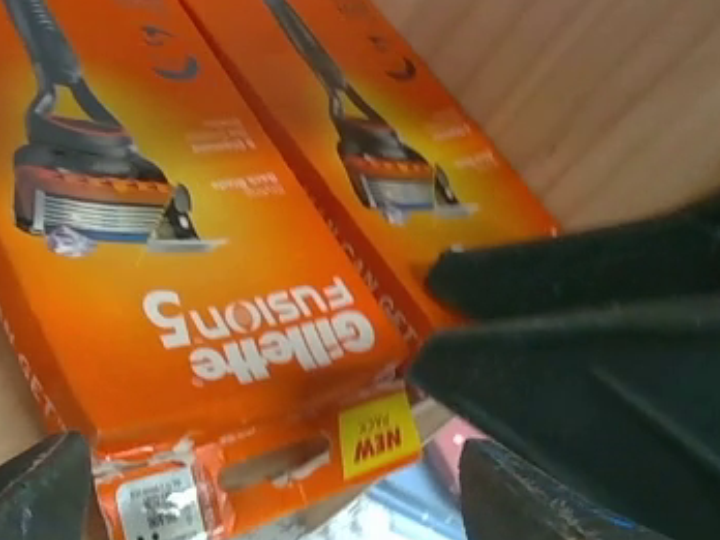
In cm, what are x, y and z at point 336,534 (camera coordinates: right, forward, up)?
(-1.4, 47.2, -15.8)

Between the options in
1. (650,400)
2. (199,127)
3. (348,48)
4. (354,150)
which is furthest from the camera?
(348,48)

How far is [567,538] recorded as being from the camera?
0.10 metres

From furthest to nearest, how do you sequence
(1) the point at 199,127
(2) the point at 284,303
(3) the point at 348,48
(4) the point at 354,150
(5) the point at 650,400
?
(3) the point at 348,48 > (4) the point at 354,150 > (1) the point at 199,127 > (2) the point at 284,303 > (5) the point at 650,400

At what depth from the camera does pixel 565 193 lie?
0.32 meters

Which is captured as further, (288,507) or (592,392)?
(288,507)

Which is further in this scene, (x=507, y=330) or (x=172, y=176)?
(x=172, y=176)

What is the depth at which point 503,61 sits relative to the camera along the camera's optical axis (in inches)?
12.94

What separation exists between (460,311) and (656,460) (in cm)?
9.8

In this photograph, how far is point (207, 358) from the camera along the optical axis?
19.6 centimetres

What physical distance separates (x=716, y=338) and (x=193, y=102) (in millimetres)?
166

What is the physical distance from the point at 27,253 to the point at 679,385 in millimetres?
145

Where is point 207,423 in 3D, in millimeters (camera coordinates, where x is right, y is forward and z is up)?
(-35, 184, -35)

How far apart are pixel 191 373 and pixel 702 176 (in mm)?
193

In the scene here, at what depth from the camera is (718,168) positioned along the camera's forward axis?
11.31 inches

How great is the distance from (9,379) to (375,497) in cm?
35.1

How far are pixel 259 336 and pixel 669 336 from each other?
0.321 ft

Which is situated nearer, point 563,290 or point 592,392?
point 592,392

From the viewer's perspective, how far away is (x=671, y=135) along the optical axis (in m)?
0.29

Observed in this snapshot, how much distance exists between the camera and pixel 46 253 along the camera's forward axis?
0.621 feet

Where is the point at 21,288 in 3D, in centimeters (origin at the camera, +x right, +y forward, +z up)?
(-7.7, 17.9, -0.4)

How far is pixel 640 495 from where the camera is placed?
16.8cm

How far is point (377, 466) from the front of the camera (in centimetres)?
22.0
